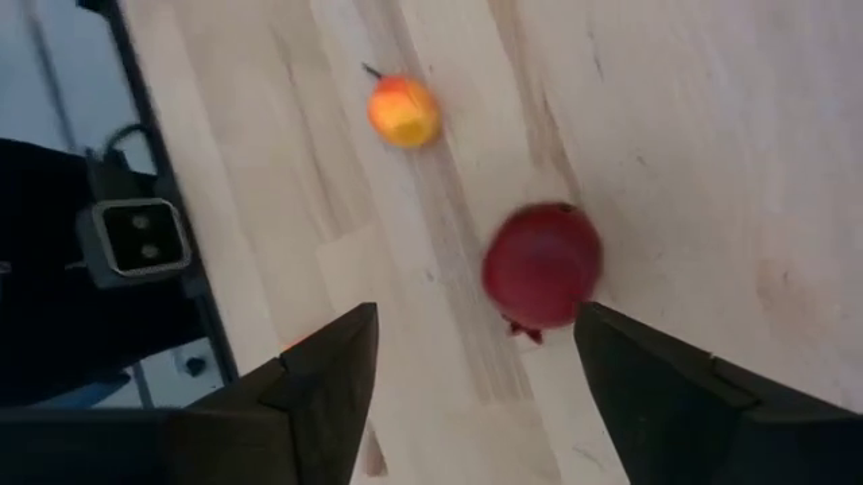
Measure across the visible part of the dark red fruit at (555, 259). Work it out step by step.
True size ≈ 4.4 cm
Edges: (492, 301), (597, 232)
Apparent size = √((597 - 492)² + (301 - 232)²) = 126 px
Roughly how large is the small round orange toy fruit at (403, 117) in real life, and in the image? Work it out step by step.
True size ≈ 2.9 cm
Edges: (401, 75), (406, 147)
Apparent size = √((406 - 401)² + (147 - 75)²) = 72 px
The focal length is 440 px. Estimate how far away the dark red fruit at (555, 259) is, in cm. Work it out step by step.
Distance = focal length × true size / apparent size = 440 × 4.4 / 126 = 15.4 cm
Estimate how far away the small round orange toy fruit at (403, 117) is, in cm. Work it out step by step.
Distance = focal length × true size / apparent size = 440 × 2.9 / 72 = 17.7 cm
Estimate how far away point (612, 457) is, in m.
0.18
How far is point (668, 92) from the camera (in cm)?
15.8
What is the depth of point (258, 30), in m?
0.23
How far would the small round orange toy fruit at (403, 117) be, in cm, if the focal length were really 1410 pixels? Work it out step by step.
Distance = focal length × true size / apparent size = 1410 × 2.9 / 72 = 56.8 cm
